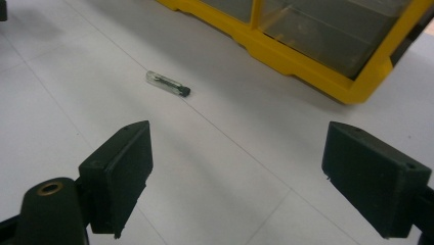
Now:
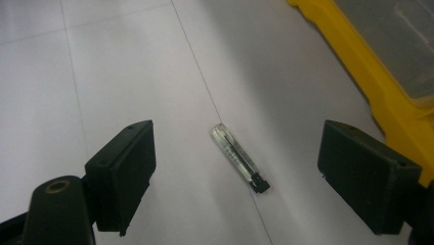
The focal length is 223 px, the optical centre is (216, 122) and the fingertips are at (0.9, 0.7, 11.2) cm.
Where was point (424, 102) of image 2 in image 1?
[250, 21]
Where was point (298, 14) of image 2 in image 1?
[181, 14]
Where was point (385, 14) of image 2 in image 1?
out of view
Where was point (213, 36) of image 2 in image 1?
[131, 37]
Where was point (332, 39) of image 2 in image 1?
[201, 16]
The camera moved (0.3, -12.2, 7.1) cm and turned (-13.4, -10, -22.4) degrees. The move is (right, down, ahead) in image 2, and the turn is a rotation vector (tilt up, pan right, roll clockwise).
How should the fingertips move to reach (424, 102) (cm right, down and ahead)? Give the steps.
In image 1: (250, 21)
Lens distortion: small
Without the rotation = (250, 21) rotated by (13.4, 10, 22.4) degrees = (355, -24)
Parallax in y = -24 - 102 = -126 px
Pixels from centre = -24 - 122 = -146 px
Depth = (focal length × move down - pixels from centre × move ahead) / parallax = (223 × (-12.2) - (-146) × 7.1) / (-126) = (-2720.6 - (-1036.6)) / (-126) = -1684 / (-126) = 13.4 cm
Right of the camera = (x - centre x) × depth / focal length = (424 - 216) × 13.4 / 223 = 12.5 cm
Down from the camera = (y - centre y) × depth / focal length = (102 - 122) × 13.4 / 223 = -1.2 cm
From the fingertips = (right, down, depth) - fingertips = (12.5, -1.2, 13.4) - (0.9, 0.7, 11.2) = (11.6, -1.9, 2.2) cm
Would closing now pinch that exact spot? no
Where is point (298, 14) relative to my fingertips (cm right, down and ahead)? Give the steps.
In image 1: (181, 14)
Lens distortion: small
Without the rotation = (181, 14) rotated by (13.4, 10, 22.4) degrees = (279, -58)
Parallax in y = -58 - 14 = -72 px
Pixels from centre = -58 - 122 = -180 px
Depth = (focal length × move down - pixels from centre × move ahead) / parallax = (223 × (-12.2) - (-180) × 7.1) / (-72) = (-2720.6 - (-1278)) / (-72) = -1442.6 / (-72) = 20.0 cm
Right of the camera = (x - centre x) × depth / focal length = (298 - 216) × 20.0 / 223 = 7.4 cm
Down from the camera = (y - centre y) × depth / focal length = (14 - 122) × 20.0 / 223 = -9.7 cm
From the fingertips = (right, down, depth) - fingertips = (7.4, -9.7, 20.0) - (0.9, 0.7, 11.2) = (6.5, -10.4, 8.8) cm
Would closing now pinch that exact spot? no
